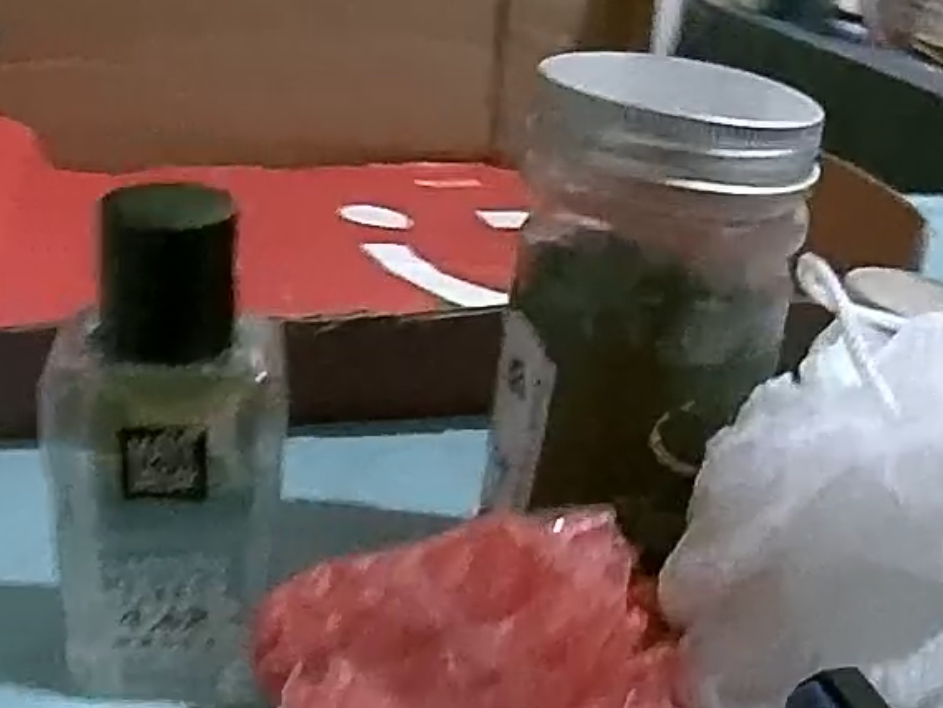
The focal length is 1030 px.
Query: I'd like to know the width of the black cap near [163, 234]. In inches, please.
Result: 0.9 inches
